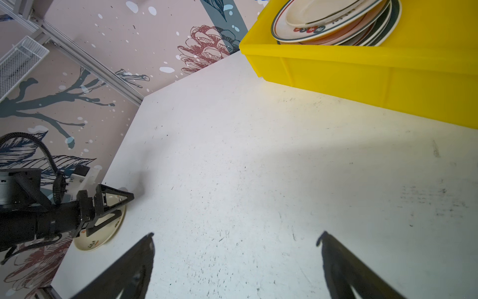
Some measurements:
If the gripper's fingertips can travel only 0.19 m, is the cream plate at <307, 13> out of reach? Yes or no? Yes.
Image-space vertical direction needed to move the yellow bin at <415, 75> onto the cream plate at <307, 13>: up or down? up
Is the yellow bin at <415, 75> offset to the right relative to the end effector? Yes or no? Yes.
Suppose the cream plate at <307, 13> doesn't move. Would the yellow bin at <415, 75> have to travel farther from the camera or closer to the camera to reach it? farther
